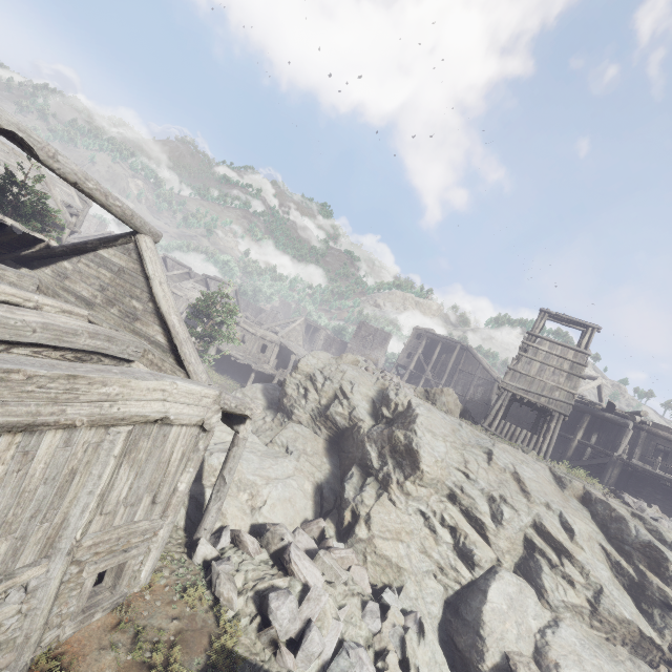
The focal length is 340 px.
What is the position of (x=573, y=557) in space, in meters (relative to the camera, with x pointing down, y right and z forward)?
(7.13, 7.68, 10.84)

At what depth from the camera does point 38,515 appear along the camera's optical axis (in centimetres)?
479

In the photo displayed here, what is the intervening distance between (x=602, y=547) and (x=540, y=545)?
260cm

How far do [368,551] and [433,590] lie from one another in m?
2.25

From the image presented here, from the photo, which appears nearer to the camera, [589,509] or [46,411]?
[46,411]

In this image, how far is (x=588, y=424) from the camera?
24516 millimetres

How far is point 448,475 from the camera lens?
12.3 meters

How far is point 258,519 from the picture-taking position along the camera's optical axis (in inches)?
433

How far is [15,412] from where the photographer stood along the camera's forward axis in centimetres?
398

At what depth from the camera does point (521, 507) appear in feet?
38.2

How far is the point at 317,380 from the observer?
17469mm

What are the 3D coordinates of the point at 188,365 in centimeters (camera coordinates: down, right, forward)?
(67, -333, 757)

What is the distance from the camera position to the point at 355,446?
1459 cm

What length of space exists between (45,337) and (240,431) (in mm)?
5027

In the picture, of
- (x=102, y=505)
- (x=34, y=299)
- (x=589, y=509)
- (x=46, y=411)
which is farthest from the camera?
(x=589, y=509)

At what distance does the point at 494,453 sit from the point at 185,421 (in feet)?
37.9

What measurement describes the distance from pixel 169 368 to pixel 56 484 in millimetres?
3219

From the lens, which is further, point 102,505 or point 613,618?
point 613,618

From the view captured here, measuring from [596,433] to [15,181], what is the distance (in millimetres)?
36867

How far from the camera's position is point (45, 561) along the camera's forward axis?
17.0 feet

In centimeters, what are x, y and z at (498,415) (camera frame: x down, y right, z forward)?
(468, 958, 1984)

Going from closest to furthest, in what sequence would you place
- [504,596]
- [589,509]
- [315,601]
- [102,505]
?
[102,505]
[315,601]
[504,596]
[589,509]

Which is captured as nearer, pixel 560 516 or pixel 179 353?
pixel 179 353
